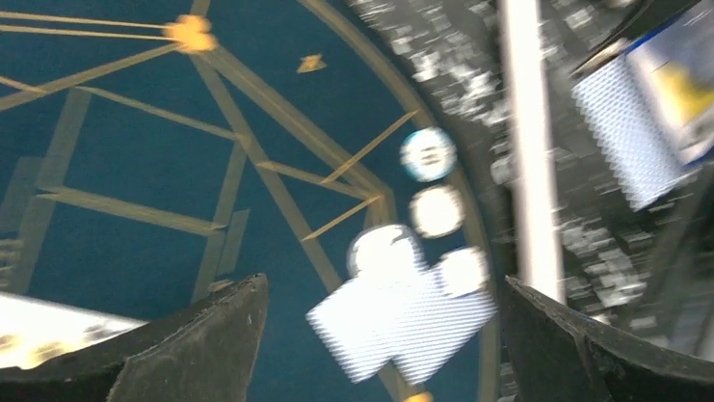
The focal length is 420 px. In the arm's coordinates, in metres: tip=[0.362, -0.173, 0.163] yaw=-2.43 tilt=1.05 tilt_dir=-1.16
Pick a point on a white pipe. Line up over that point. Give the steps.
White pipe: at (535, 192)
Where the gripper would land: (284, 281)
Offset right in the image ≈ 0.205 m
Offset up in the image ≈ 0.074 m
Image right, in the arm's axes = (cos(yaw), sin(yaw)) = (cos(-2.43), sin(-2.43)) = (-0.757, -0.653)
Image up, in the arm's axes = (-sin(yaw), cos(yaw)) = (0.653, -0.757)
Move = offset right · image right + offset up · image up = 0.205 · (-0.757, -0.653) + 0.074 · (0.653, -0.757) = (-0.107, -0.190) m
Target = tip + move = (0.362, -0.173) + (-0.107, -0.190) = (0.255, -0.363) m
Distance to move = √((-0.107)² + (-0.190)²) = 0.218 m
Lined up to begin with (within 0.02 m)? 0.218 ≥ 0.02, so no
